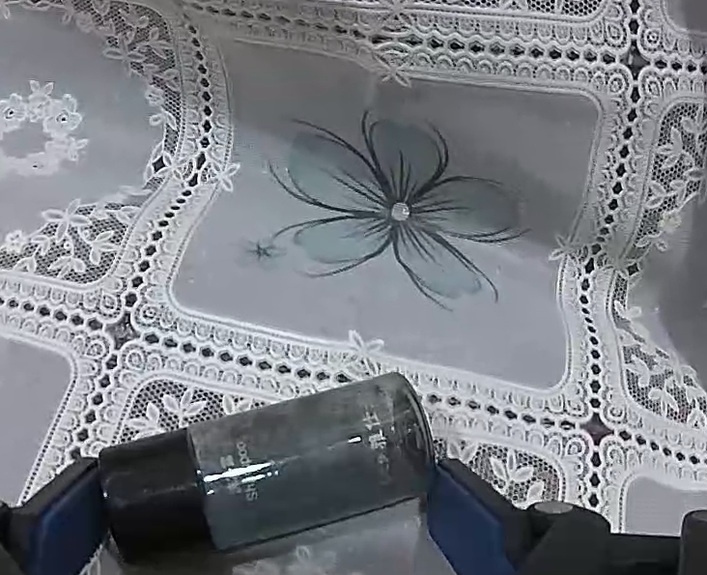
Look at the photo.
Given pixel (339, 416) and pixel (577, 294), the farther one from the lens is pixel (577, 294).
Pixel (112, 168) has a depth from the camera of 8 inches.
The picture puts pixel (537, 271) at a depth of 8 inches.
The picture puts pixel (656, 21) at a depth of 6 inches.
